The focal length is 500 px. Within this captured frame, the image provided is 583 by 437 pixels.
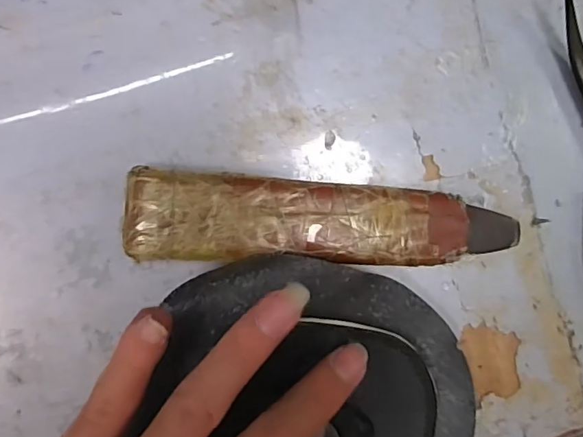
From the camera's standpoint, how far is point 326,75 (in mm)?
238

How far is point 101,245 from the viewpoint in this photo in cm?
23.2

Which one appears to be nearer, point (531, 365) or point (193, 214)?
point (193, 214)

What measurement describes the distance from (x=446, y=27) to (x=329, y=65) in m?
0.063

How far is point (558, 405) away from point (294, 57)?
0.759 ft

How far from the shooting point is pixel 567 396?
0.889 ft

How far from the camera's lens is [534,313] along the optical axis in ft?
0.867

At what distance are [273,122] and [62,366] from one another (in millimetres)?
149

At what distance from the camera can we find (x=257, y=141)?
0.237m

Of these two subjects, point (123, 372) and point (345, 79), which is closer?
point (123, 372)

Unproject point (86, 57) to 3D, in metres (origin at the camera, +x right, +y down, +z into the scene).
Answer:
(-0.091, -0.072, 0.222)

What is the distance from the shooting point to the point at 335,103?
239 mm

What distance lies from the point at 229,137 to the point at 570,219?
18.5 cm

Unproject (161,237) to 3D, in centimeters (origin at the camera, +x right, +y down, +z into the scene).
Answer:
(-5.6, 0.8, 21.7)

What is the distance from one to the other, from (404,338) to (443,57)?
14.1cm

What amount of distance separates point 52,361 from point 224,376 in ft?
0.330

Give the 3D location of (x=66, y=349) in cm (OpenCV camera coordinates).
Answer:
(-10.3, 6.0, 22.9)

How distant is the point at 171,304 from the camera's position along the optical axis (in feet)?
0.692

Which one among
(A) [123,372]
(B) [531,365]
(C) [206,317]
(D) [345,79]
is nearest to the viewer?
(A) [123,372]

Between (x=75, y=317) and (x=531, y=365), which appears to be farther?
(x=531, y=365)

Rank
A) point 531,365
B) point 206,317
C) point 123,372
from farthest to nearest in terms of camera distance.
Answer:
point 531,365 > point 206,317 > point 123,372

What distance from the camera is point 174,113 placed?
0.762ft

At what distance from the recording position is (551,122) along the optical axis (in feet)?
0.859
